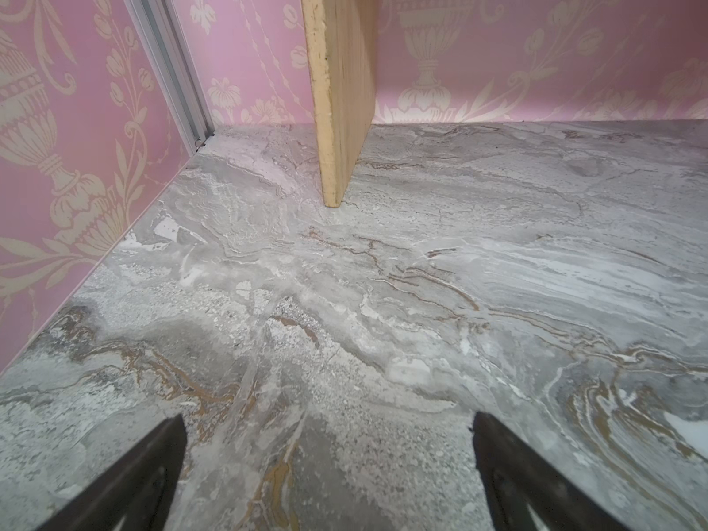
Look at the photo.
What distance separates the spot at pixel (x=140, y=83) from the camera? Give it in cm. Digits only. 33.2
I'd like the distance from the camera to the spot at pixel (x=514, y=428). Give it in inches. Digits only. 6.0
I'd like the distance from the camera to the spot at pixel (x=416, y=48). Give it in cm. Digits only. 35.4
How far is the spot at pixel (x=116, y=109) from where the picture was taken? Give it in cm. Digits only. 30.4
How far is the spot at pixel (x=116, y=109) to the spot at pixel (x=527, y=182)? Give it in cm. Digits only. 42.9
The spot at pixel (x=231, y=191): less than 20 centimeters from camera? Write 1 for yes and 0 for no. 0
